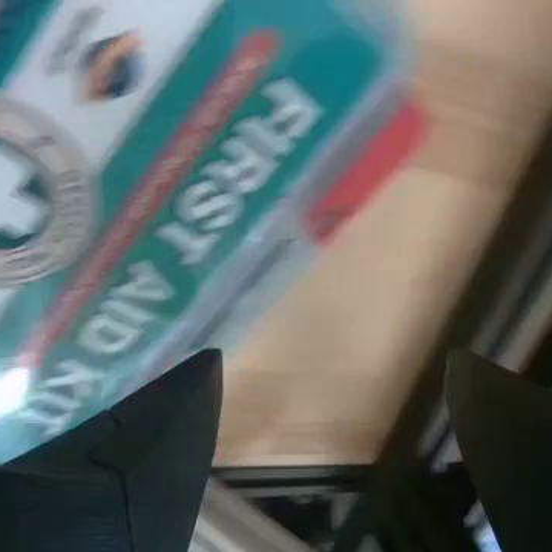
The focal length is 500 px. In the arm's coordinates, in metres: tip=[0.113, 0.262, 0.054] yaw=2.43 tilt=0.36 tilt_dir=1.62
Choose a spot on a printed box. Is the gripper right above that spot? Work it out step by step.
Printed box: at (301, 230)
Spot straight below the gripper: (268, 219)
Gap right in the image ~ 0.012 m
Gap up in the image ~ -0.006 m
Image right, in the arm's axes = (cos(yaw), sin(yaw)) = (cos(2.43), sin(2.43)) = (-0.757, 0.653)
Image up, in the arm's axes = (-sin(yaw), cos(yaw)) = (-0.653, -0.757)
Move = gap right * image right + gap up * image up = 0.012 * (-0.757, 0.653) + (-0.006) * (-0.653, -0.757) = (-0.005, 0.012) m
Target = tip + move = (0.113, 0.262) + (-0.005, 0.012) = (0.108, 0.274) m
Length of the move = sqrt((-0.005)**2 + 0.012**2) = 0.013 m
Lined up (within 0.02 m)? 0.013 < 0.02, so yes
